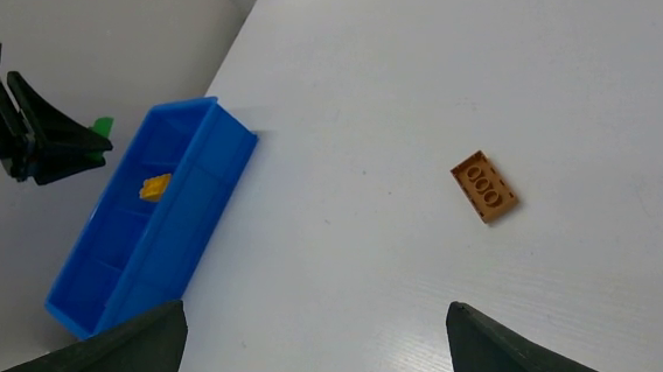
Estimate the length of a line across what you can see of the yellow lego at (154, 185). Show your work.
True size ≈ 4.1 cm
Opposite edges: (147, 200), (160, 175)
Apparent size = √((160 − 147)² + (200 − 175)²) = 28 px
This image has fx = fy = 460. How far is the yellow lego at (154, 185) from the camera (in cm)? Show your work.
Depth = focal length × true size / apparent size = 460 × 4.1 / 28 = 67.4 cm
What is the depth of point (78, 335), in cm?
56.7
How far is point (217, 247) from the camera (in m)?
0.597
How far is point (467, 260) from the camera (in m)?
0.373
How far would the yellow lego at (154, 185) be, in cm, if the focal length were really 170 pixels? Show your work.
Depth = focal length × true size / apparent size = 170 × 4.1 / 28 = 24.9 cm
